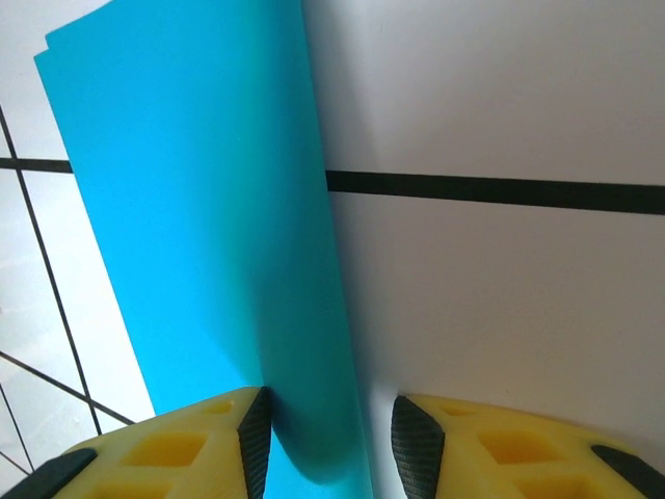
Farther one, pixel column 154, row 339 or pixel column 289, row 176?
Looking at pixel column 154, row 339 and pixel column 289, row 176, the one further back is pixel column 154, row 339.
distance from camera to pixel column 21, row 36?
From where the picture was taken, pixel column 21, row 36 is about 10.1 centimeters away.
How far is pixel column 151, row 84 from me, looking through this camera?
The picture puts pixel column 151, row 84 at a depth of 8.4 centimeters.
How far is pixel column 289, row 176 to pixel column 21, row 36?
Pixel column 21, row 36 lies at a distance from pixel column 289, row 176 of about 8.6 centimeters.
Tell me how far into the scene pixel column 81, row 134 sits, measured from the camera.
The depth of pixel column 81, row 134 is 10.3 centimeters.
How far do you reckon pixel column 154, row 339 is from pixel column 81, row 134?
Going straight from pixel column 154, row 339 to pixel column 81, row 134 covers 5.9 centimeters.
how far away is pixel column 306, row 327 from the camera in this shot
Pixel column 306, row 327 sits 8.2 centimeters from the camera.
